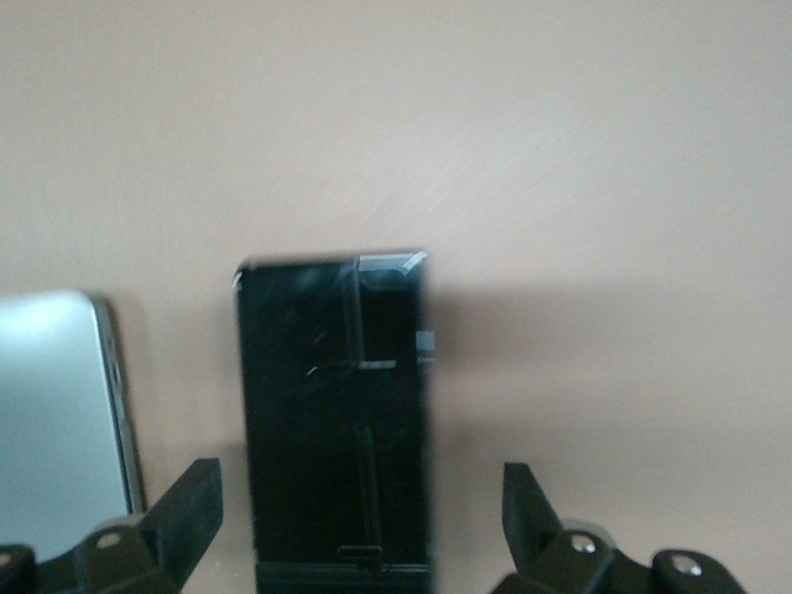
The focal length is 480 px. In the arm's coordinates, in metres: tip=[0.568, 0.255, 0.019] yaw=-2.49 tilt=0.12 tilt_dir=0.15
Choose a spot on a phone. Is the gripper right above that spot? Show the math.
Phone: at (332, 410)
Where the gripper would land: (372, 460)
Offset right in the picture ≈ -0.015 m
Offset up in the picture ≈ 0.019 m
Picture right, in the arm's axes = (cos(yaw), sin(yaw)) = (cos(-2.49), sin(-2.49)) = (-0.795, -0.606)
Picture up, in the arm's axes = (-sin(yaw), cos(yaw)) = (0.606, -0.795)
Move = offset right · picture right + offset up · picture up = -0.015 · (-0.795, -0.606) + 0.019 · (0.606, -0.795) = (0.023, -0.006) m
New position = tip + move = (0.568, 0.255) + (0.023, -0.006) = (0.591, 0.249) m
Distance to move = √(0.023² + (-0.006)²) = 0.024 m
Lined up (within 0.02 m)? 0.024 ≥ 0.02, so no
